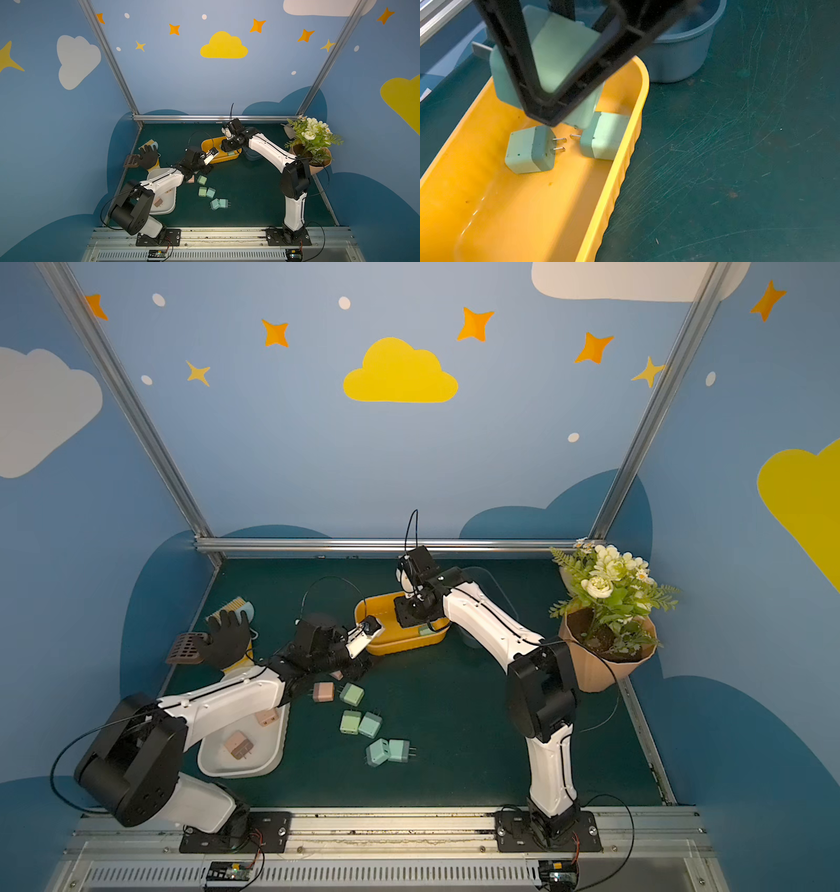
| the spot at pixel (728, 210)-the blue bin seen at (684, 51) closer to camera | the spot at pixel (728, 210) |
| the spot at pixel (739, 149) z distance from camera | 24.9 cm |
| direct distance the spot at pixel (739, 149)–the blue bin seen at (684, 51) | 10.1 cm |
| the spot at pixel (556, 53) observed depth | 12.7 cm |
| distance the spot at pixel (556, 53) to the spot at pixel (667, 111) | 17.0 cm |
